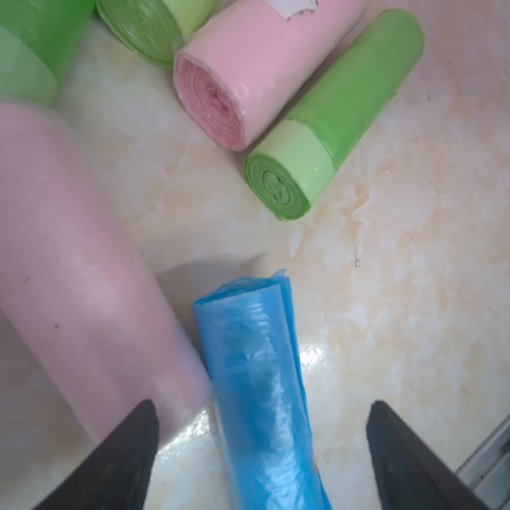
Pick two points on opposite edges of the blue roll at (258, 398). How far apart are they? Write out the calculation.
True span ≈ 3.9 cm
Edge pixels: (217, 406), (304, 390)
Apparent span = √((304 - 217)² + (406 - 390)²) = 88 px
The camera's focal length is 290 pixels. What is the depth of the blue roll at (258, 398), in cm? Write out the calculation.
Distance = focal length · true span / apparent span = 290 · 3.9 / 88 = 12.9 cm
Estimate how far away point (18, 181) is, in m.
0.096
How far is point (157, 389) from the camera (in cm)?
10.7
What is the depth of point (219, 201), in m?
0.167
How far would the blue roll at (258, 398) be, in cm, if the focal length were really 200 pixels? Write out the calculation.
Distance = focal length · true span / apparent span = 200 · 3.9 / 88 = 8.9 cm
